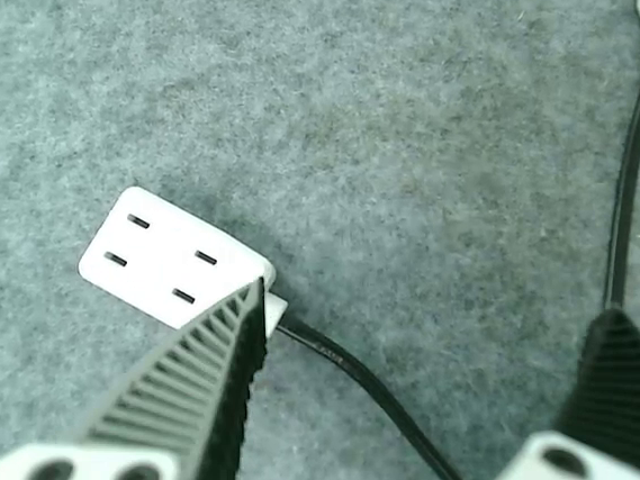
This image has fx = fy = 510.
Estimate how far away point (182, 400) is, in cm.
8.6
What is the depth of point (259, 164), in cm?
13.9
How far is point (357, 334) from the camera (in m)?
0.135
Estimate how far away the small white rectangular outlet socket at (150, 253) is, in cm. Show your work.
True size ~ 3.4 cm
Edge pixels: (101, 227), (226, 295)
Size in pixels = sqrt((226 - 101)**2 + (295 - 227)**2) = 142 px
Distance from the camera = focal length * true size / size in pixels = 510 * 3.4 / 142 = 12.2 cm
